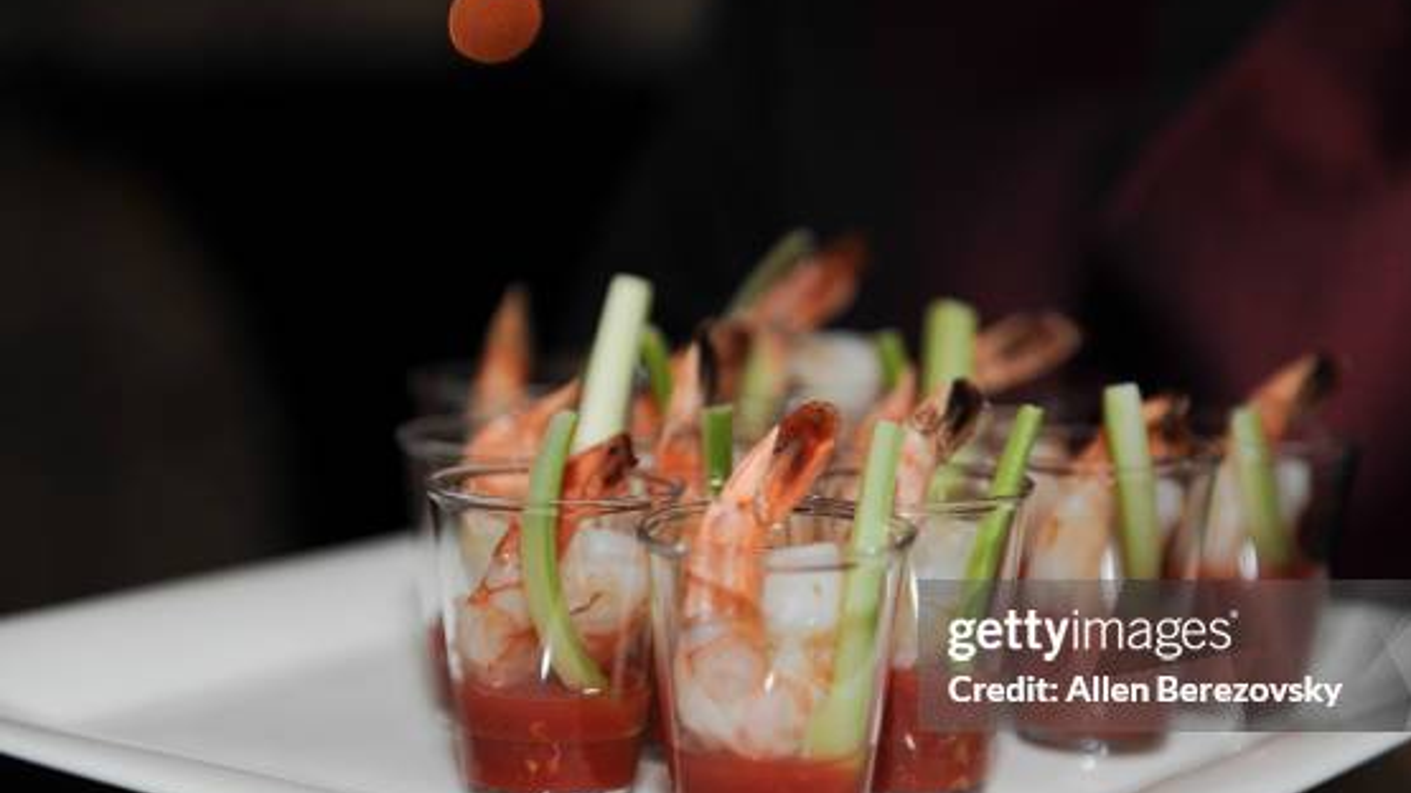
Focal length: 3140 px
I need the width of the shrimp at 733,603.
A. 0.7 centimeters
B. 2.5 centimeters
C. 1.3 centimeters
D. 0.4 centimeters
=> B
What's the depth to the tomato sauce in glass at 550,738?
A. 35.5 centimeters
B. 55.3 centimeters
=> B
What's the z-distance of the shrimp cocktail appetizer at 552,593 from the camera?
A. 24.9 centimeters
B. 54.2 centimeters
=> B
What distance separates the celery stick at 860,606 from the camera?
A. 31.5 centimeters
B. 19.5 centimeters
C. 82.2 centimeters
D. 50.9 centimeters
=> D
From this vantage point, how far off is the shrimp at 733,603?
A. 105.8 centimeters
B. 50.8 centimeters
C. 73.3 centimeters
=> B
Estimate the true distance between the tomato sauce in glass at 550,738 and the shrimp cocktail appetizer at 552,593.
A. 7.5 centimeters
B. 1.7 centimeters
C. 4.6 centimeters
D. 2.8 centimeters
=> D
